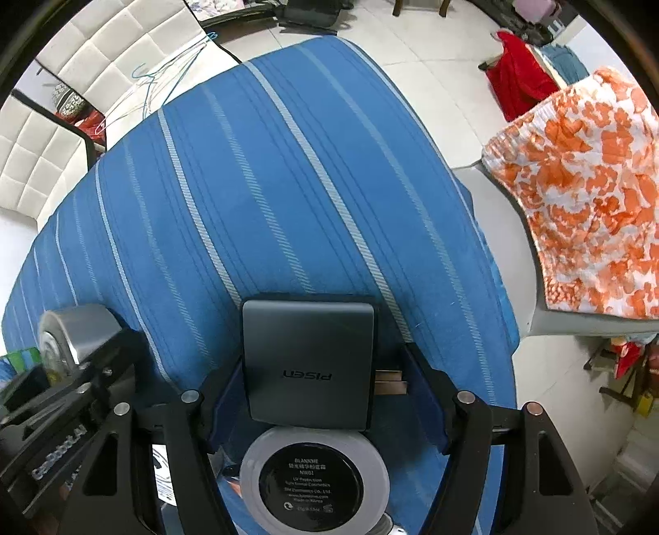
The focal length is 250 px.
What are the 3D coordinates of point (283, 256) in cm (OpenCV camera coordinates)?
(-2.2, -1.2, 12.8)

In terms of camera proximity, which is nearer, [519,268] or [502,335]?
[502,335]

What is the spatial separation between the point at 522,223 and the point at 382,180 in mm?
459

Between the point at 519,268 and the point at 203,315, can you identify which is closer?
the point at 203,315

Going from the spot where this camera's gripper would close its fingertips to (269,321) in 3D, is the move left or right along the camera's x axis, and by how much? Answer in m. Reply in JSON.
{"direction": "left", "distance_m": 0.023}

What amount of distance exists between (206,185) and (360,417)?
14.3cm

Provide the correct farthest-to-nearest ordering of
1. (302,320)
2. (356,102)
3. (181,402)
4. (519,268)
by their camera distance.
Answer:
(519,268) → (356,102) → (302,320) → (181,402)

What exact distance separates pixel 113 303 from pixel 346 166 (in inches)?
7.08

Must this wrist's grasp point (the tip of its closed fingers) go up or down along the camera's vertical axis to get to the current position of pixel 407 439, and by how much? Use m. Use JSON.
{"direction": "down", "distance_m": 0.062}

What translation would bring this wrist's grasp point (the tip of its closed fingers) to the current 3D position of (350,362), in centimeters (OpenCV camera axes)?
(0.7, -0.6, -3.9)

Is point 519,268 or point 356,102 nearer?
point 356,102

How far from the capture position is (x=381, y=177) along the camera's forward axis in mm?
125

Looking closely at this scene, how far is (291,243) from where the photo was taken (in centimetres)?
12.8

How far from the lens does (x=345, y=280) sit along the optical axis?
0.128m

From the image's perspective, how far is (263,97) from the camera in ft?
0.413

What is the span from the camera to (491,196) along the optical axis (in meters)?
0.396

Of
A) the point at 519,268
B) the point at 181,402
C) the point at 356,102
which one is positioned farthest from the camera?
the point at 519,268

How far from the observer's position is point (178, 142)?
128mm

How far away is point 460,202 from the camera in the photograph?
4.97 inches

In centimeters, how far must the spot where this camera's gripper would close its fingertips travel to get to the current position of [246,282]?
5.6

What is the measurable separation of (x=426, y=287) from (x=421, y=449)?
0.105 m

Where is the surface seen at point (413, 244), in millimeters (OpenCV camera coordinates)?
(45, -18, 126)

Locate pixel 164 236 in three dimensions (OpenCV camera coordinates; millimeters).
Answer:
(-99, -26, 130)

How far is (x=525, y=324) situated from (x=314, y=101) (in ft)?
1.777

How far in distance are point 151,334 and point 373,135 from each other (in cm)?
18.2

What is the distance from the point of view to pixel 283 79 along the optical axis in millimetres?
125

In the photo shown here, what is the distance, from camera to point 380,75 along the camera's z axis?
0.408ft
